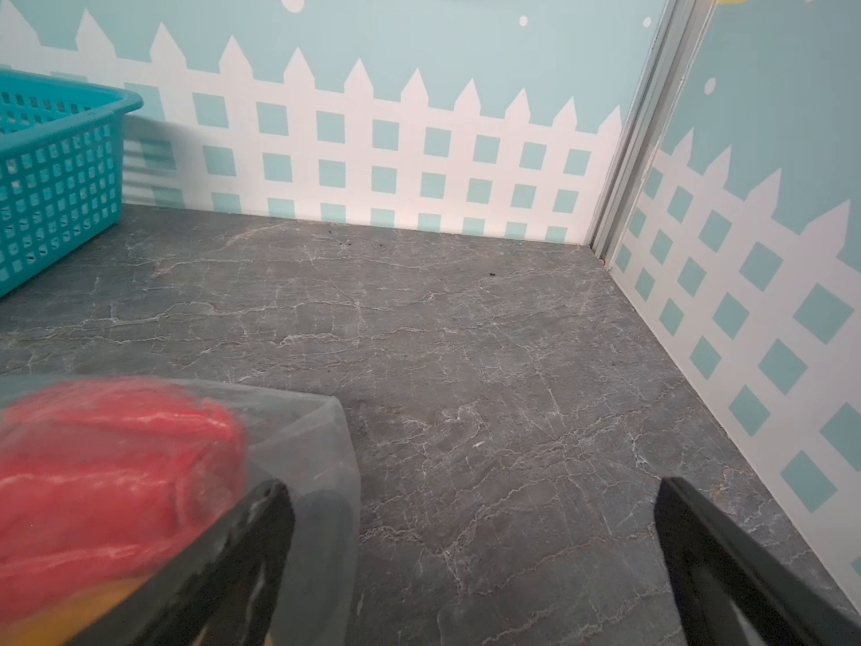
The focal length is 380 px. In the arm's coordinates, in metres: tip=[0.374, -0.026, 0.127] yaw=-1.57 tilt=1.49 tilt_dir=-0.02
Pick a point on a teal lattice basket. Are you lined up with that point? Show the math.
Teal lattice basket: at (23, 197)
Where the gripper would land, going straight down: below the image
Gap right in the image ≈ -0.299 m
Gap up in the image ≈ 0.202 m
Image right, in the arm's axes = (cos(yaw), sin(yaw)) = (cos(-1.57), sin(-1.57)) = (0.001, -1.000)
Image up, in the arm's axes = (-sin(yaw), cos(yaw)) = (1.000, 0.001)
Move = gap right × image right + gap up × image up = -0.299 × (0.001, -1.000) + 0.202 × (1.000, 0.001) = (0.202, 0.299) m
Goal = tip + move = (0.374, -0.026) + (0.202, 0.299) = (0.576, 0.273) m
Length of the move = √(0.202² + 0.299²) = 0.361 m
Lined up (within 0.02 m)? 0.361 ≥ 0.02, so no
